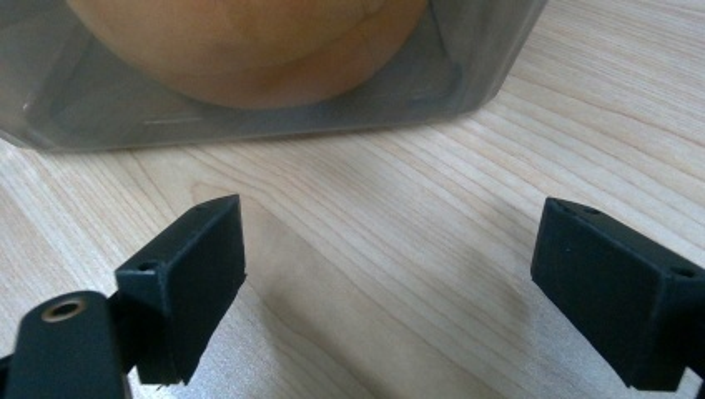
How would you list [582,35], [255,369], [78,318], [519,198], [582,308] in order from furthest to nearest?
[582,35]
[519,198]
[255,369]
[582,308]
[78,318]

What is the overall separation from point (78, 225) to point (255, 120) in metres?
0.07

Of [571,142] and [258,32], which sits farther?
[571,142]

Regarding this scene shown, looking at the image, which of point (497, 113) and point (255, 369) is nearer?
point (255, 369)

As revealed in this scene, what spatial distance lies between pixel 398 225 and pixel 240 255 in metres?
0.05

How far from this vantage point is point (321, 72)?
10.8cm

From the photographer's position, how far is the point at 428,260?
11.3 centimetres

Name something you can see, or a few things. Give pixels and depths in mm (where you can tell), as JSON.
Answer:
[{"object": "orange cap", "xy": [250, 42], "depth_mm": 94}, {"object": "container", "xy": [464, 75]}]

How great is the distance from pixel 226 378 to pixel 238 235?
0.04 m

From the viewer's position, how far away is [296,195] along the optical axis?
12.6 cm

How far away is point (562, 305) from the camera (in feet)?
0.27

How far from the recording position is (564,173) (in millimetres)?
126

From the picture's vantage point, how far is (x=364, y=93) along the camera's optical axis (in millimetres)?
120

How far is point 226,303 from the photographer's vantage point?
0.08 metres

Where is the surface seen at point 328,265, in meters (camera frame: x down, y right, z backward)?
(0.021, -0.007, -0.113)

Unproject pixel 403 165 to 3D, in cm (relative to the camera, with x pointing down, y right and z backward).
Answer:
(-1.2, 1.8, -13.1)

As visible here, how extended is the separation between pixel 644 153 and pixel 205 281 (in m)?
0.15

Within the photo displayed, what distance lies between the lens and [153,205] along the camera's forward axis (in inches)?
5.01
